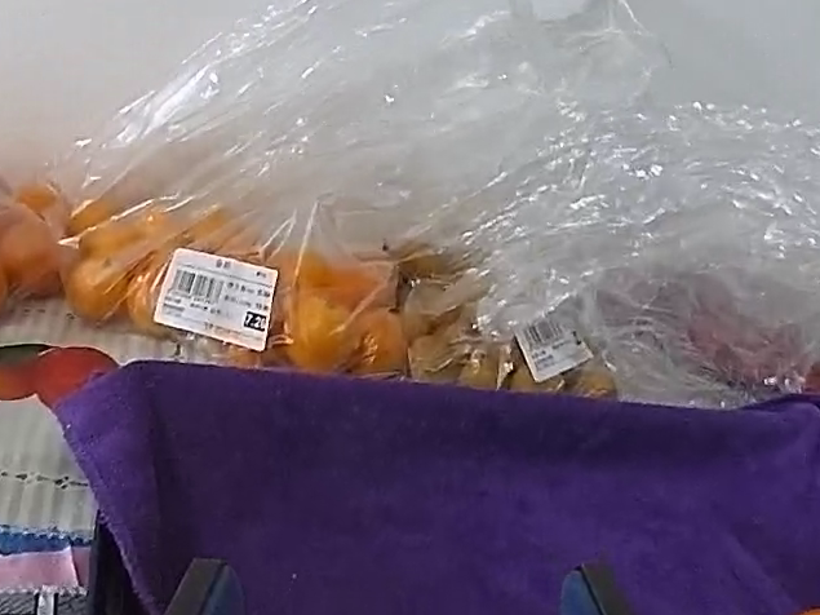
which way does the barcode price sticker near (209, 293) need to move to get to the purple fluffy towel near (403, 532)? left or right?
right

Considering only width, is the barcode price sticker near (209, 293) too wide to pass between fingers opened to 8.3 cm?
no

On screen, must the purple fluffy towel near (403, 532) move down or up to reach the barcode price sticker near (209, 293)?
up

